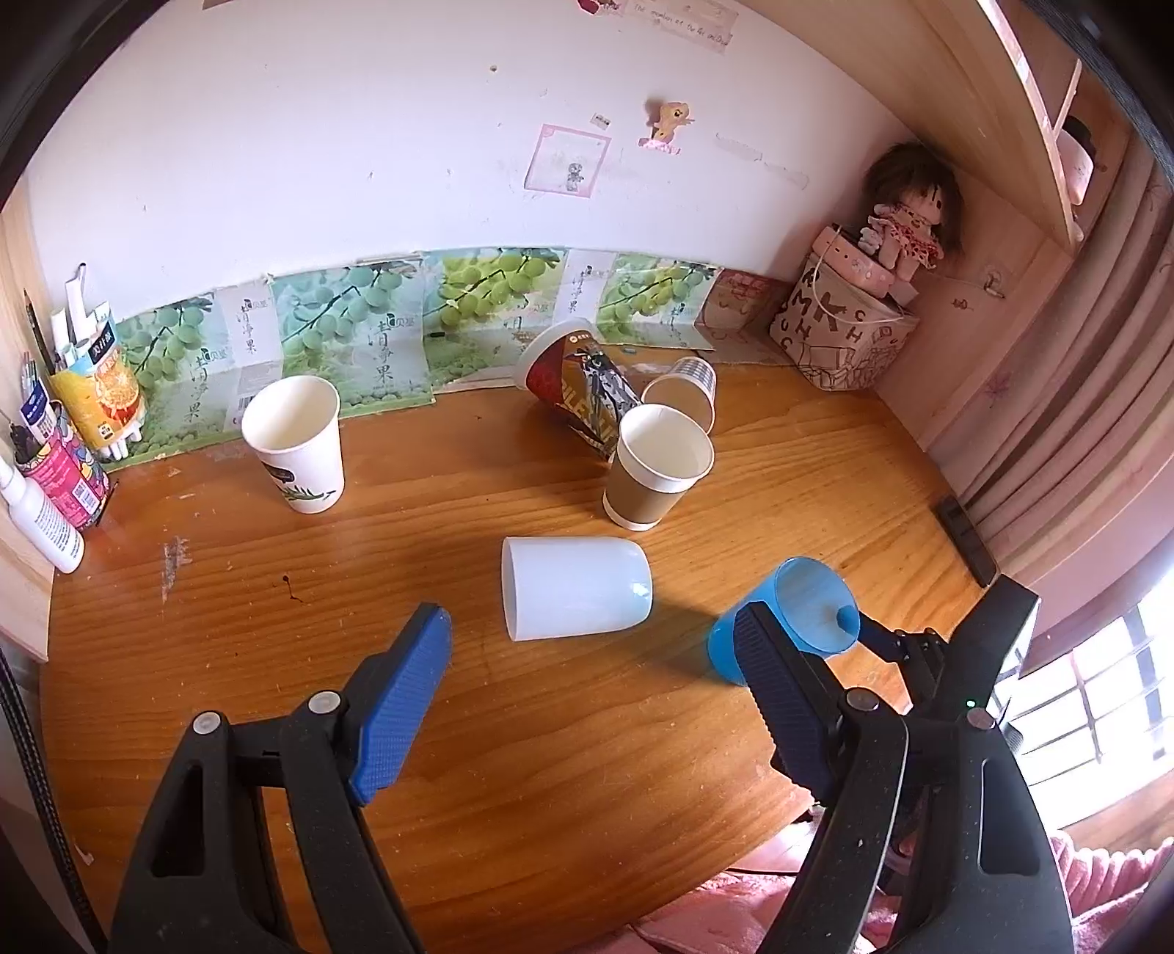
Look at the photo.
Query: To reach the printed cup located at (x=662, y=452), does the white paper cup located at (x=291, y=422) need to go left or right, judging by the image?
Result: right
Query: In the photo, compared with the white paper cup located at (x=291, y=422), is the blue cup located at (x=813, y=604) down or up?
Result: down
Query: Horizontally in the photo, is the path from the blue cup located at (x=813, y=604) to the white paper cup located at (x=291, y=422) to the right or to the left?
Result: left
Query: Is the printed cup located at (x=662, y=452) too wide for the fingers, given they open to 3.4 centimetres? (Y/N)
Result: Y.
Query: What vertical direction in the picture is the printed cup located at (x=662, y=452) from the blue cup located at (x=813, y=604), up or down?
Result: up
